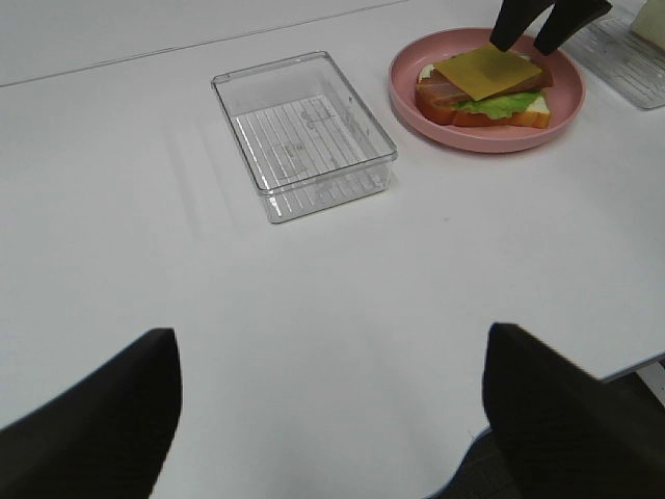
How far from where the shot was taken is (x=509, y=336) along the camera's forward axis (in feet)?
0.356

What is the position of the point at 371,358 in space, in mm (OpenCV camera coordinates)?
(31, 99, 385)

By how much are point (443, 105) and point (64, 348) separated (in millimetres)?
413

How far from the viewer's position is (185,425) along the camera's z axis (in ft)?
1.168

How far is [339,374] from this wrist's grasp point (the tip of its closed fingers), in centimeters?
26.8

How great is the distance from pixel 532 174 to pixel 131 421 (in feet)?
1.595

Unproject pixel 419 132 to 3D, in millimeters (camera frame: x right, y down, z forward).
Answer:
(96, -102, 556)

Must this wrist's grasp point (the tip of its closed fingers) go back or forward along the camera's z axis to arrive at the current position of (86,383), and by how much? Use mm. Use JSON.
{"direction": "back", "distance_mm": 30}

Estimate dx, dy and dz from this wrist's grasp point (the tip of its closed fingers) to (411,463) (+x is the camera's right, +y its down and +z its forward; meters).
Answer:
(0.053, 0.122, 0.216)

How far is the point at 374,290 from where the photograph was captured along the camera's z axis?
16.71 inches

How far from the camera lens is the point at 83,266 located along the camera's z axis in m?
0.449

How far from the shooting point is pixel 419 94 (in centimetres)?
55.1

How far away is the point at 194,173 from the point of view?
0.523m

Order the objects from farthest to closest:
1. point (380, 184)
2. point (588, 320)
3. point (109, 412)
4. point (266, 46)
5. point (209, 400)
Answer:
1. point (266, 46)
2. point (380, 184)
3. point (588, 320)
4. point (209, 400)
5. point (109, 412)

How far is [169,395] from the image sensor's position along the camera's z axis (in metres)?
0.112

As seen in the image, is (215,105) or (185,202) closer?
(185,202)

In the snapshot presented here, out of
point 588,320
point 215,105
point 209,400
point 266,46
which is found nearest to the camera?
point 209,400

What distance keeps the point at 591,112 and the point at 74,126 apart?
0.573m

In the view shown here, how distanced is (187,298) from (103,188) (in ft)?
0.554

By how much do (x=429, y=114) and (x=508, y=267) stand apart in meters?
0.198

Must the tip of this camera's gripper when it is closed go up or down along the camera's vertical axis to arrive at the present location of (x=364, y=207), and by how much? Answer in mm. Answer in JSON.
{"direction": "up", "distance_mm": 50}

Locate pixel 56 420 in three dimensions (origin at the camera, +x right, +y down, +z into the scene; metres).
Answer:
(-0.042, 0.029, 0.079)

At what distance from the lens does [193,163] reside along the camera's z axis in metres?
0.532

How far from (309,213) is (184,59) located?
12.49 inches

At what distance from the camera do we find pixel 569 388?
88 mm

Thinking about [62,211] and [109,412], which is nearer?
[109,412]

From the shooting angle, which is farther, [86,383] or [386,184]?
[386,184]
